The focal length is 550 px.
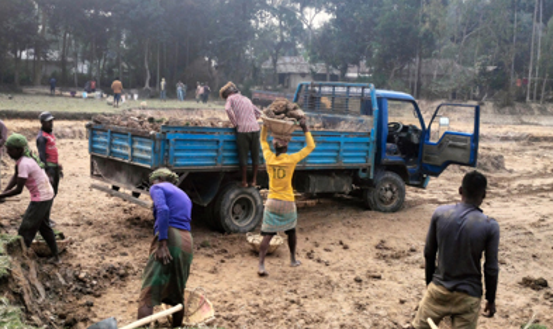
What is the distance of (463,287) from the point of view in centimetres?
387

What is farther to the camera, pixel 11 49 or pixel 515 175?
pixel 11 49

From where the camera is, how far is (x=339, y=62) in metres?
46.5

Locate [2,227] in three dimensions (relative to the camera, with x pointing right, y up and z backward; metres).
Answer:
(-3.41, -0.78, -6.65)

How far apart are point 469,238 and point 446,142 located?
22.4ft

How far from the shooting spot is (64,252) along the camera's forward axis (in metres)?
6.68

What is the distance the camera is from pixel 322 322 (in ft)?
17.7

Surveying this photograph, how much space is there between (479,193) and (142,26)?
4013 cm

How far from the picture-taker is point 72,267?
20.7 ft

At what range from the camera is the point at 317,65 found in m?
52.0

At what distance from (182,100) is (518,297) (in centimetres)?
3372

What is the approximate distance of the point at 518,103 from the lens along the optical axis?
3866 cm

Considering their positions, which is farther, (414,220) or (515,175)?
(515,175)

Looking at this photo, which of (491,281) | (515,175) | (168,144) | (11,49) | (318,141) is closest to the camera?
(491,281)

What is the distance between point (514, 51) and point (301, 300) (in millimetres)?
38753

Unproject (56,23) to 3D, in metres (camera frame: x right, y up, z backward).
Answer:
(-16.60, 10.70, -41.08)

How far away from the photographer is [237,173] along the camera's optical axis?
27.6 ft

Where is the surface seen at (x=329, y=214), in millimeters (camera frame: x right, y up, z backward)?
(962, -910, -10131)

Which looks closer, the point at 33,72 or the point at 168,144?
the point at 168,144

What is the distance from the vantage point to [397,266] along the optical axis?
7.39 m

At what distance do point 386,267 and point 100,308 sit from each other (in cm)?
373

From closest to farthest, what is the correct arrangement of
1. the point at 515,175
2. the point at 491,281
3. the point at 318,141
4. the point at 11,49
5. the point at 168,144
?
the point at 491,281 < the point at 168,144 < the point at 318,141 < the point at 515,175 < the point at 11,49

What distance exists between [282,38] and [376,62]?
11.7 meters
